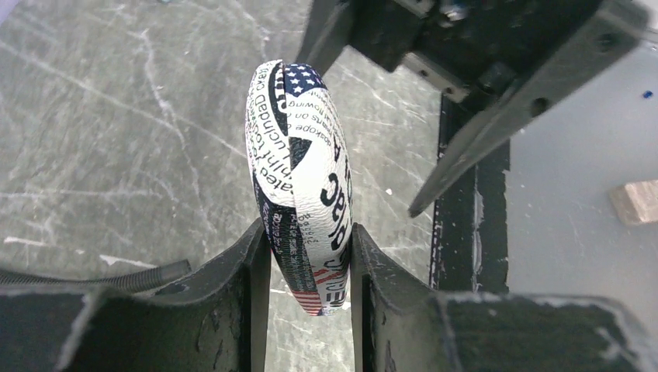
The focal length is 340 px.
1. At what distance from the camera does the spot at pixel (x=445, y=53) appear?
19.5 centimetres
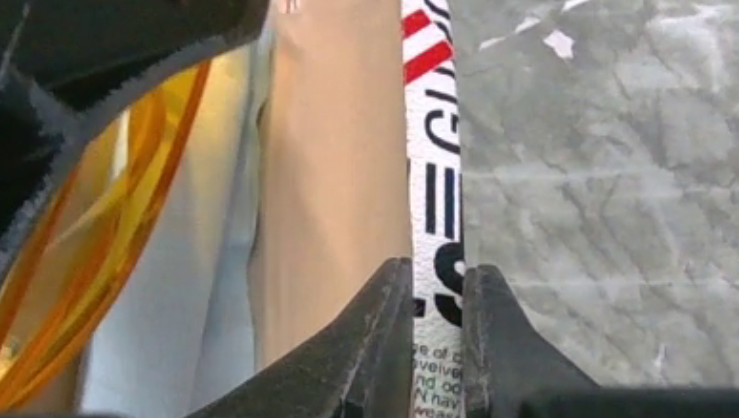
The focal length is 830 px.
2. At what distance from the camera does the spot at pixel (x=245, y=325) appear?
21.6 centimetres
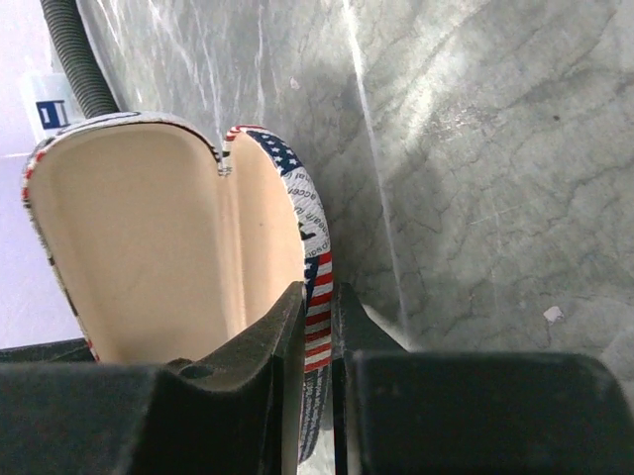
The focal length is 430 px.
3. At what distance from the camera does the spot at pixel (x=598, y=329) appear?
8.5 centimetres
